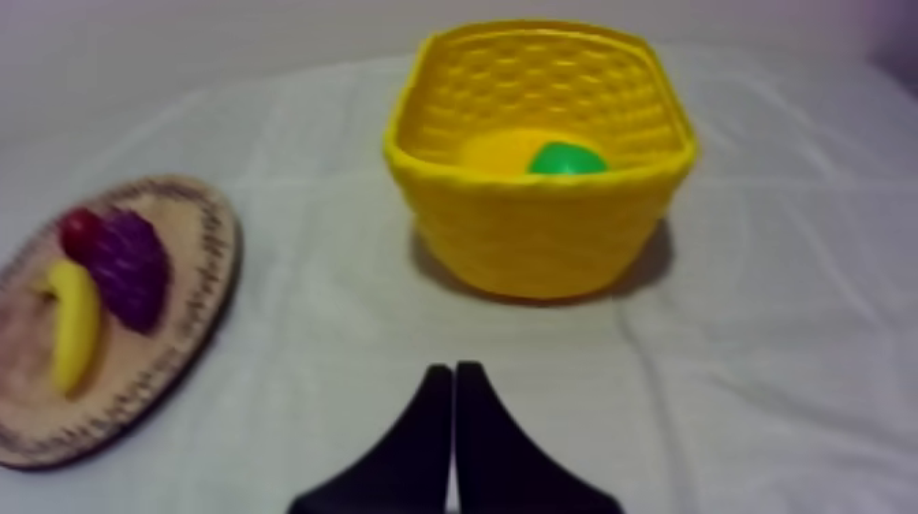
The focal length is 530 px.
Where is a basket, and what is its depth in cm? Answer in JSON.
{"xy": [548, 235], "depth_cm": 28.4}
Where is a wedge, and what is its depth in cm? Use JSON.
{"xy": [566, 159], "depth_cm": 36.6}
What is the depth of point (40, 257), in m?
0.387
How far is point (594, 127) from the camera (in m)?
0.439
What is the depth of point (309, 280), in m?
0.357
